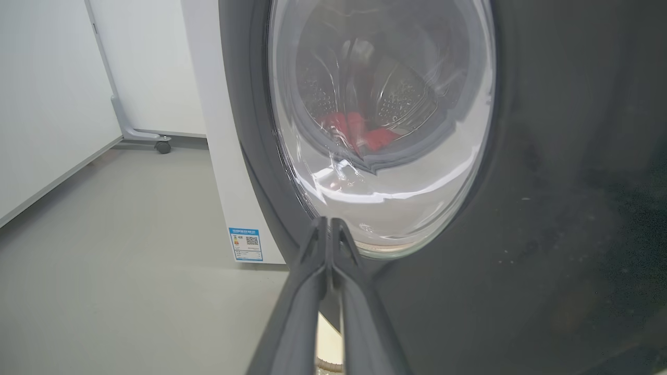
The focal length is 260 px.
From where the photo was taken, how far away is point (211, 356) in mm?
419

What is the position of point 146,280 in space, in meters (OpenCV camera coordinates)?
(-0.365, 0.159, 0.484)

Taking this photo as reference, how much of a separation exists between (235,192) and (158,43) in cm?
75.2

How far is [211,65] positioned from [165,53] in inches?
28.03

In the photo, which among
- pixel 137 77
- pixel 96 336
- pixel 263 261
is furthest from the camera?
pixel 137 77

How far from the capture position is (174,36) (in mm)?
842

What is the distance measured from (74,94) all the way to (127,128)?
0.23 m

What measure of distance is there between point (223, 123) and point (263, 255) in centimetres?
30.1

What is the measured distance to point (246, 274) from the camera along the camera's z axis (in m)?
0.55

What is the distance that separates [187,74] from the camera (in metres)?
0.91

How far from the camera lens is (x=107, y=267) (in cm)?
48.2

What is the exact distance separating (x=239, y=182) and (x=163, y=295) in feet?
0.84

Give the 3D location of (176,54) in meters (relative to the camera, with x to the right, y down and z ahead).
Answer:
(-0.553, -0.510, 0.873)

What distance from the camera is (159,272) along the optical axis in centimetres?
50.3

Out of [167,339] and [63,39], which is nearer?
[167,339]

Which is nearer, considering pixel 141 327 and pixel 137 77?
pixel 141 327

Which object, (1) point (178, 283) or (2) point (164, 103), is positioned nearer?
(1) point (178, 283)

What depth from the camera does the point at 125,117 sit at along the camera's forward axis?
3.308 ft

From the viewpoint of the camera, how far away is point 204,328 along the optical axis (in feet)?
1.46

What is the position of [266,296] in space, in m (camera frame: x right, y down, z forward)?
(-0.141, 0.202, 0.525)

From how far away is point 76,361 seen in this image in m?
0.36

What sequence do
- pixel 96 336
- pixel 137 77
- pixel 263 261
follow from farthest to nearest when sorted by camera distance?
pixel 137 77
pixel 263 261
pixel 96 336

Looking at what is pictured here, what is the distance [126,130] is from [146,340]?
38.04 inches
